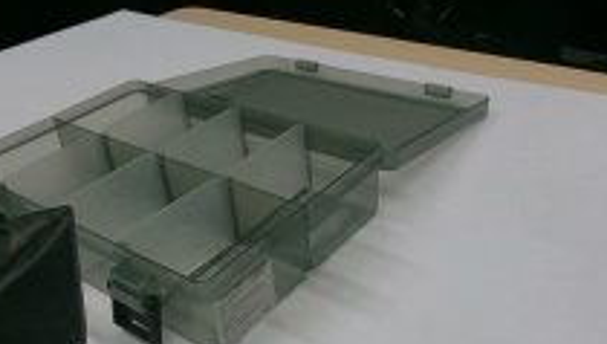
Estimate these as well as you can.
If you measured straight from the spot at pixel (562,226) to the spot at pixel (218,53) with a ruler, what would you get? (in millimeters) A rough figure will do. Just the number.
359
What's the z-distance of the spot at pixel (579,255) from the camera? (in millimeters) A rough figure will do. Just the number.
293
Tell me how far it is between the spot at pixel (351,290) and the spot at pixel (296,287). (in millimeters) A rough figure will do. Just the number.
26
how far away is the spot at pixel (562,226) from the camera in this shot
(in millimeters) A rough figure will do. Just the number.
313
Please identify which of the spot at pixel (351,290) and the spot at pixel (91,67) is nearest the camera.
spot at pixel (351,290)
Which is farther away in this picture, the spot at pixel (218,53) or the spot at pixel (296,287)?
spot at pixel (218,53)
